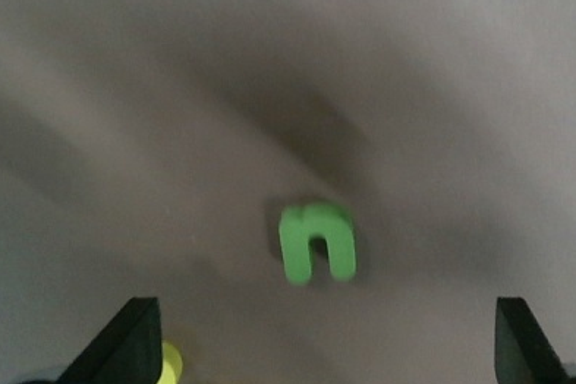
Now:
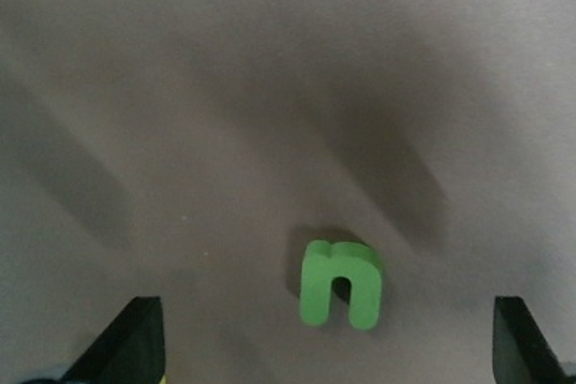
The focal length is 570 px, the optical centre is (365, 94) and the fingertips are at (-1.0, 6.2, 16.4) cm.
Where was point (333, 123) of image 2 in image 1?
[299, 106]
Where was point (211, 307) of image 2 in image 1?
[205, 282]
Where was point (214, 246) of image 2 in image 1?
[199, 224]
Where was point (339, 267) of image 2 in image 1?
[312, 228]
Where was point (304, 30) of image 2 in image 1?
[265, 24]
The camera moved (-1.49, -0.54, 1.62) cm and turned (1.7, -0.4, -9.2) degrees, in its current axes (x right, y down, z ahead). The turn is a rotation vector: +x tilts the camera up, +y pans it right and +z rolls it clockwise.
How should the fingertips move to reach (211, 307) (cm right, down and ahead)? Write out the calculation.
In image 1: (205, 282)
Lens distortion: small
Without the rotation = (205, 282) rotated by (-1.7, 0.4, 9.2) degrees = (178, 272)
Parallax in y = 272 - 307 = -35 px
Pixels from centre = 272 - 94 = 178 px
Depth = (focal length · move down - pixels from centre · move ahead) / parallax = (570 · (-0.54) - 178 · 1.62) / (-35) = (-307.8 - 288.36) / (-35) = -596.16 / (-35) = 17.0 cm
Right of the camera = (x - centre x) · depth / focal length = (211 - 365) · 17.0 / 570 = -4.6 cm
Down from the camera = (y - centre y) · depth / focal length = (307 - 94) · 17.0 / 570 = 6.4 cm
Offset = (right, down, depth) - fingertips = (-4.6, 6.4, 17.0) - (-1.0, 6.2, 16.4) = (-3.6, 0.2, 0.6) cm
Between the fingers? maybe
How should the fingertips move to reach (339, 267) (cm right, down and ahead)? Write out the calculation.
In image 1: (312, 228)
Lens distortion: small
Without the rotation = (312, 228) rotated by (-1.7, 0.4, 9.2) degrees = (293, 236)
Parallax in x = 293 - 339 = -46 px
Pixels from centre = 293 - 365 = -72 px
Depth = (focal length · move right - pixels from centre · move ahead) / parallax = (570 · (-1.49) - (-72) · 1.62) / (-46) = (-849.3 - (-116.64)) / (-46) = -732.66 / (-46) = 15.9 cm
Right of the camera = (x - centre x) · depth / focal length = (339 - 365) · 15.9 / 570 = -0.7 cm
Down from the camera = (y - centre y) · depth / focal length = (267 - 94) · 15.9 / 570 = 4.8 cm
Offset = (right, down, depth) - fingertips = (-0.7, 4.8, 15.9) - (-1.0, 6.2, 16.4) = (0.3, -1.4, -0.5) cm
Between the fingers? maybe
